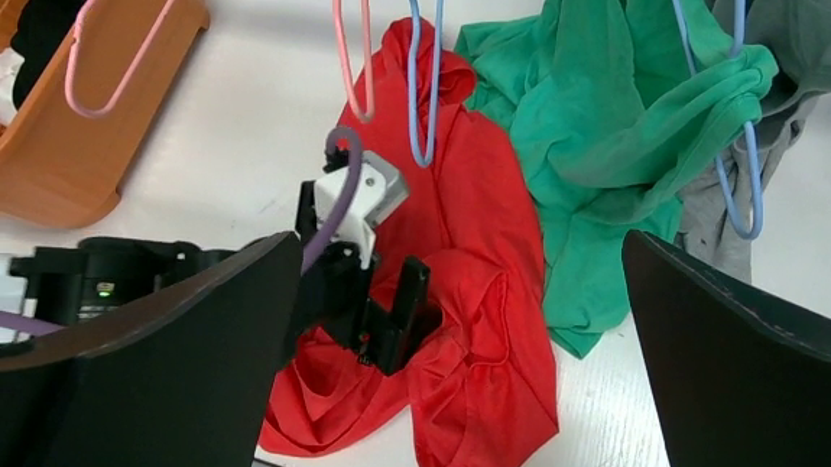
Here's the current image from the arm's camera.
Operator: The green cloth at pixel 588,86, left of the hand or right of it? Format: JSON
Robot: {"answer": "right"}
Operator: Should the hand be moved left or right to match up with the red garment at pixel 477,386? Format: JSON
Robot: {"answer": "right"}
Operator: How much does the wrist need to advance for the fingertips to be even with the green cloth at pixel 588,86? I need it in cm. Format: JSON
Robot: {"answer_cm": 30.7}
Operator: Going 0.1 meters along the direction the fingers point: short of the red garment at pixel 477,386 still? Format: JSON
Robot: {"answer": false}
